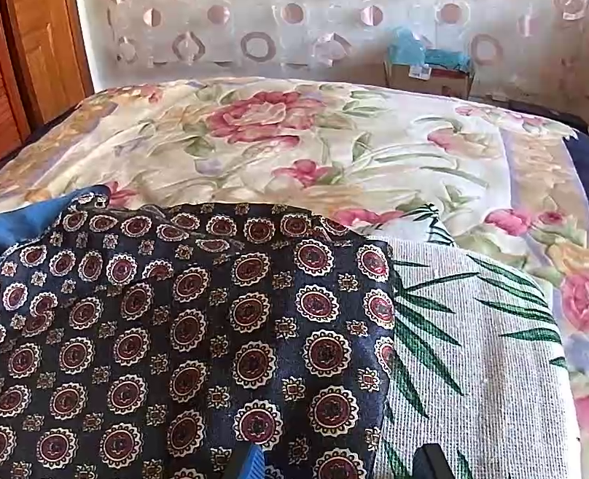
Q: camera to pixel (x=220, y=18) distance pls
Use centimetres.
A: 182
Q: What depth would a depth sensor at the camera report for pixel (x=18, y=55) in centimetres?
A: 109
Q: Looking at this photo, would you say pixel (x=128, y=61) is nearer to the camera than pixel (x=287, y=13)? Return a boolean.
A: false
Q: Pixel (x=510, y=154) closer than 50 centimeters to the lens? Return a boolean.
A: false
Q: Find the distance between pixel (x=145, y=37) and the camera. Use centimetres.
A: 193
